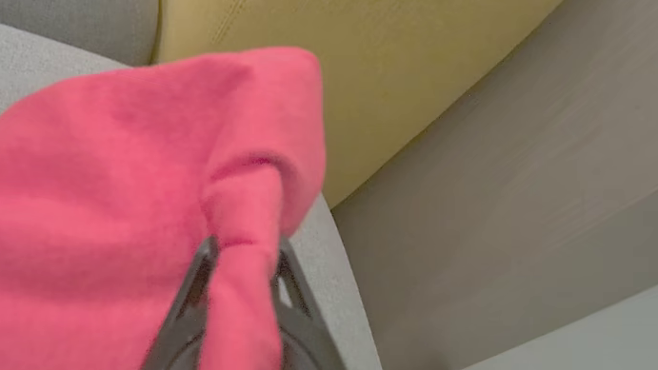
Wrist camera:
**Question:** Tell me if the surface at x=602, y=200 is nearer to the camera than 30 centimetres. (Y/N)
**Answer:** N

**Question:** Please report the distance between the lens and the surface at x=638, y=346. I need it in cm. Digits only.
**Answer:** 63.6

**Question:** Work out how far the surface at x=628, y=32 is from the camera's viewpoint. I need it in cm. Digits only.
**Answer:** 45.9

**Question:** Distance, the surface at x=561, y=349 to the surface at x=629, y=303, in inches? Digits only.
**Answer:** 4.2

